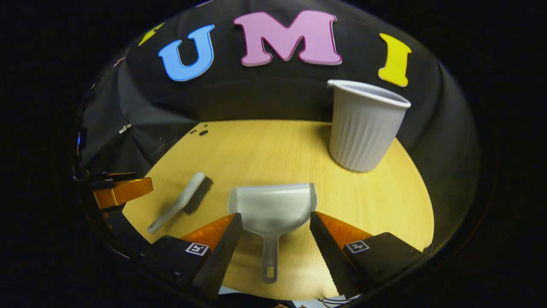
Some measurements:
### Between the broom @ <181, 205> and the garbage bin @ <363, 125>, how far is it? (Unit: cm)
47.0 cm

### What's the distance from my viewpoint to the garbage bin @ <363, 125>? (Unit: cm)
24.7 cm

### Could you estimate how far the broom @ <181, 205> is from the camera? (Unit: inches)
10.1 in

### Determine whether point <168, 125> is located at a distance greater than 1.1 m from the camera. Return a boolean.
false

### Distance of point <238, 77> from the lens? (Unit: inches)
17.7 in

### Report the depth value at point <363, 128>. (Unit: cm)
25.2 cm

